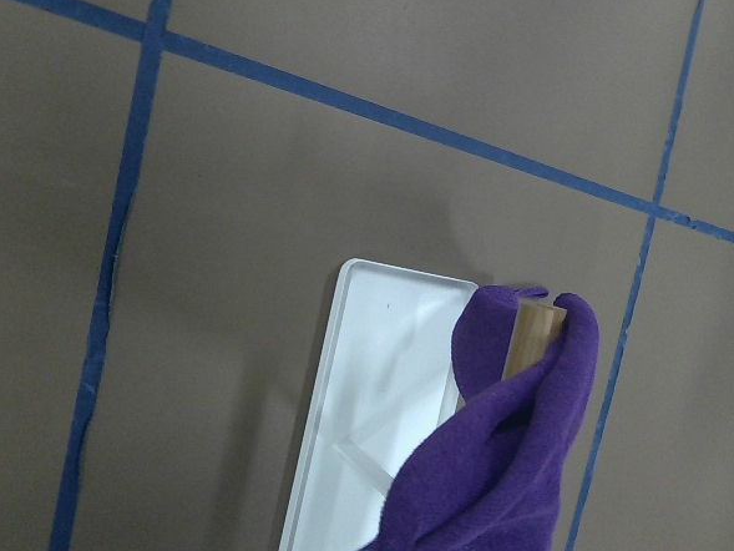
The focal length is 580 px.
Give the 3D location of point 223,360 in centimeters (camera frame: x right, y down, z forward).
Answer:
(-8.2, 4.9, 33.2)

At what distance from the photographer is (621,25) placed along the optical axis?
43.8 cm

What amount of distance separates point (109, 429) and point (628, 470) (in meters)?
0.444

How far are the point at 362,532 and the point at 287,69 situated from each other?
11.87 inches

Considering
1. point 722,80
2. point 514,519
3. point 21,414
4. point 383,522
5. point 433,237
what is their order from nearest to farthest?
point 383,522, point 514,519, point 21,414, point 433,237, point 722,80

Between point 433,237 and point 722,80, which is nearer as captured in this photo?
point 433,237

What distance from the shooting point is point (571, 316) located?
0.270 metres

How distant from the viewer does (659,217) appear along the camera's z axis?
0.493 meters

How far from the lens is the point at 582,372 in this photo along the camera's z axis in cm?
23.7

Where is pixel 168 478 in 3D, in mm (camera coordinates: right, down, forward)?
(-112, 115, 327)

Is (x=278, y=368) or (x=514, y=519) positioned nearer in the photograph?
(x=514, y=519)

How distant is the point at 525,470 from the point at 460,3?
0.962ft

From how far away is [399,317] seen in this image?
381 millimetres

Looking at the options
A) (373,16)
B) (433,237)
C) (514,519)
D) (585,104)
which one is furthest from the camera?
(585,104)

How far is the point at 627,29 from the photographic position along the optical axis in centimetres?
44.1

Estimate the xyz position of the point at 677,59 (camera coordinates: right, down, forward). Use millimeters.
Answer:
(251, -175, 472)

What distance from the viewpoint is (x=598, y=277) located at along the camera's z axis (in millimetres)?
468

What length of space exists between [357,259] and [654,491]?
40.1 cm

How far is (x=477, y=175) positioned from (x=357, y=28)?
12.5 centimetres

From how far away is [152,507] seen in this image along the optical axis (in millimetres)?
325

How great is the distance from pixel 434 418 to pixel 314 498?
0.098 metres

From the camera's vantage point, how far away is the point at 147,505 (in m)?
0.323

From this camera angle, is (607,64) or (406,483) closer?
(406,483)
